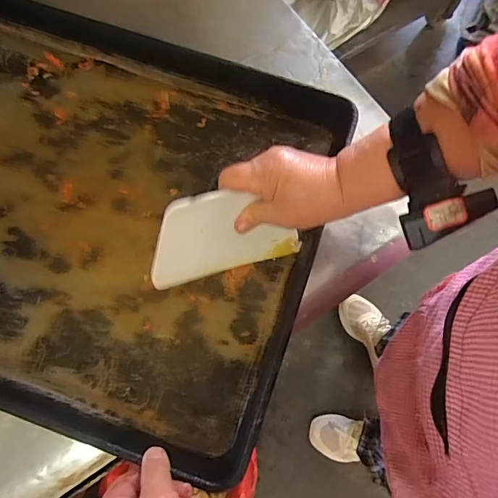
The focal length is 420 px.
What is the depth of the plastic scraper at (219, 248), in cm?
39.0
